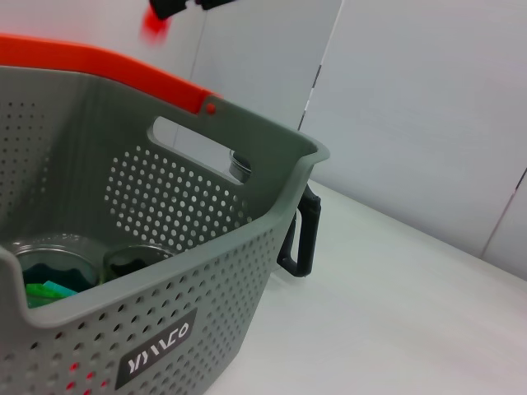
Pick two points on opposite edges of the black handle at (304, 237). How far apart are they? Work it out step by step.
True size ≈ 9.0 cm
Edge pixels: (290, 273), (320, 198)
Size in the image = √((320 − 290)² + (273 − 198)²) = 81 px
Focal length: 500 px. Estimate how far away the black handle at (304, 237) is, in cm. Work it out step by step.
Depth = focal length × true size / size in the image = 500 × 9.0 / 81 = 55.6 cm
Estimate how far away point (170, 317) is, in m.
0.26
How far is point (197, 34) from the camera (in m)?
0.60
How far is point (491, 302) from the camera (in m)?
0.70
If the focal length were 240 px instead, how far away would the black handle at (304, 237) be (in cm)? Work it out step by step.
Depth = focal length × true size / size in the image = 240 × 9.0 / 81 = 26.7 cm
